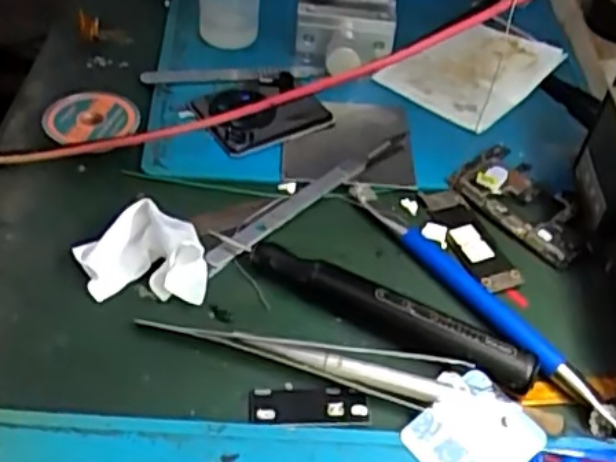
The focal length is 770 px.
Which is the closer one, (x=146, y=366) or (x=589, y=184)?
(x=146, y=366)

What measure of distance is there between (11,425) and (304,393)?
0.106 m

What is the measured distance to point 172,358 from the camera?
11.84 inches

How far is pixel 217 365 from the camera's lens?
0.301m

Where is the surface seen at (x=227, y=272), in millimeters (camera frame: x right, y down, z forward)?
(-36, 19, 340)

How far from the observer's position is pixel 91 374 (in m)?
0.293

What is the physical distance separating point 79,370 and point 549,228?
8.59 inches

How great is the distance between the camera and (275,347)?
303 millimetres

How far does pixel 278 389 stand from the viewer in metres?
0.295

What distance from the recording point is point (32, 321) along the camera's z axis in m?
0.310

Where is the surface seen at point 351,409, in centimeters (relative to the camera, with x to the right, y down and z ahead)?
(1.6, 6.7, 28.9)

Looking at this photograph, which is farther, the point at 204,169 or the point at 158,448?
the point at 204,169

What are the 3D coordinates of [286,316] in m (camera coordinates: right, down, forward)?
(-0.009, 0.036, 0.323)

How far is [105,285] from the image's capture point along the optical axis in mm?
322

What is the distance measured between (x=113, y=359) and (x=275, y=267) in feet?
0.251

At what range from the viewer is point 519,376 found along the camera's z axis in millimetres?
290

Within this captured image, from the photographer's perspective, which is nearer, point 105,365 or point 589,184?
point 105,365

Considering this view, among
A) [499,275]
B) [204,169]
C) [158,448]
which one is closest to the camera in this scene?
[158,448]

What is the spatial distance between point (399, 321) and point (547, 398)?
0.066m

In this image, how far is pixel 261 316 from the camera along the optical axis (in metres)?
0.325

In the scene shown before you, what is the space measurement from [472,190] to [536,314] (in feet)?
0.244

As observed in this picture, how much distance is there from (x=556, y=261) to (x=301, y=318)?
12.3 cm

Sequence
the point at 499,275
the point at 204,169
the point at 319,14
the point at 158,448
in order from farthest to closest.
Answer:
the point at 319,14 → the point at 204,169 → the point at 499,275 → the point at 158,448
